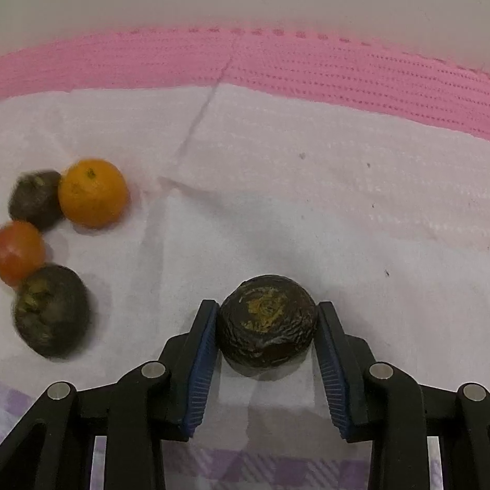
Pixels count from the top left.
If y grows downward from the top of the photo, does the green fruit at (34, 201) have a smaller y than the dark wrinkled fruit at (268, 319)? Yes
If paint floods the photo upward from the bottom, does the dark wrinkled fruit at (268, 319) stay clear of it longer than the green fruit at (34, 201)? No
